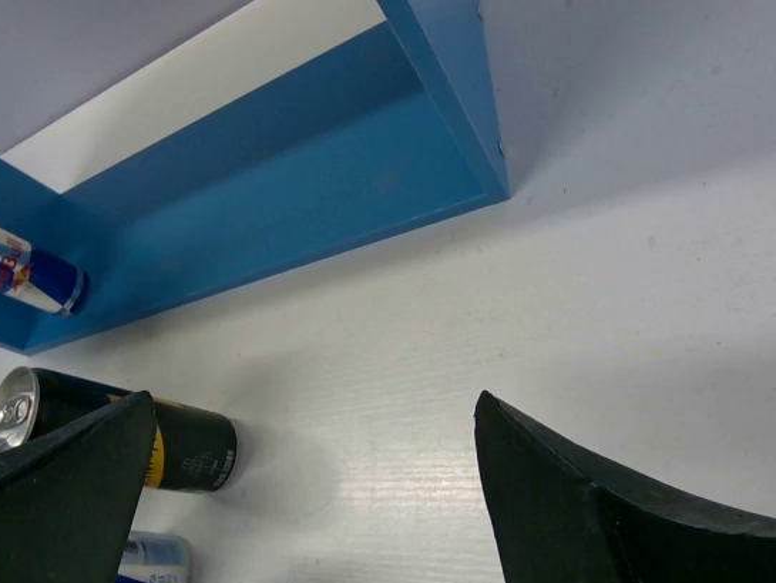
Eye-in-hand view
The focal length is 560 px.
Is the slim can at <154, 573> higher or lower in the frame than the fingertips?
Lower
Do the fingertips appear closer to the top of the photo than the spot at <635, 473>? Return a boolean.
True
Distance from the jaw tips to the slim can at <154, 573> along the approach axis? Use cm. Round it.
3 centimeters
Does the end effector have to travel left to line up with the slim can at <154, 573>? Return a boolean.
True
